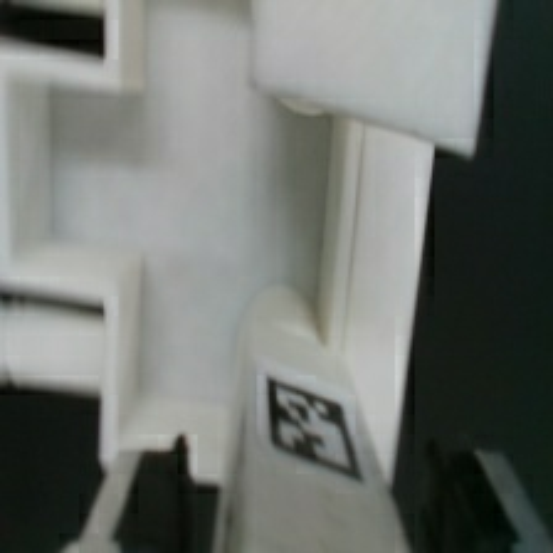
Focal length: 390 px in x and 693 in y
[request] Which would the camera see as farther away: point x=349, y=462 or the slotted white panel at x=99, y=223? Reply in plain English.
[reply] Of point x=349, y=462 and the slotted white panel at x=99, y=223, the more remote from the camera is the slotted white panel at x=99, y=223.
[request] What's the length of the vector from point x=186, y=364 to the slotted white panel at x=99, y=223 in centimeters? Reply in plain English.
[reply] The estimated distance from the slotted white panel at x=99, y=223 to point x=186, y=364 is 4.2 centimeters.
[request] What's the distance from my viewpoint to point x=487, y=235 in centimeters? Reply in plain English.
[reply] Measured from the camera, point x=487, y=235 is 15.2 centimeters away.
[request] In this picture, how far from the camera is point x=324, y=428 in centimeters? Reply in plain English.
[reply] The z-distance from the camera to point x=324, y=428 is 9.3 centimeters.
